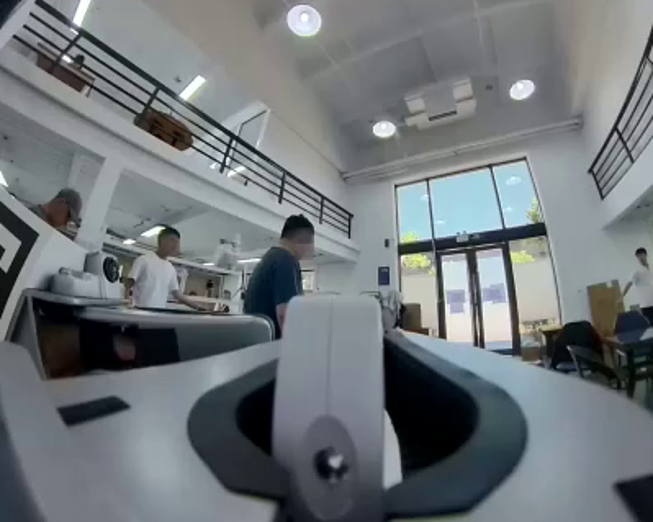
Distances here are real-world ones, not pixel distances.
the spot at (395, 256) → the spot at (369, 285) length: 0.89 metres.
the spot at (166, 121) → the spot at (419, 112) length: 4.50 metres.
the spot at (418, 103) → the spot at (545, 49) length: 2.86 metres.
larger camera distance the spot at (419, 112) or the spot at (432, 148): The spot at (432, 148).
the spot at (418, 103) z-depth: 4.01 metres.
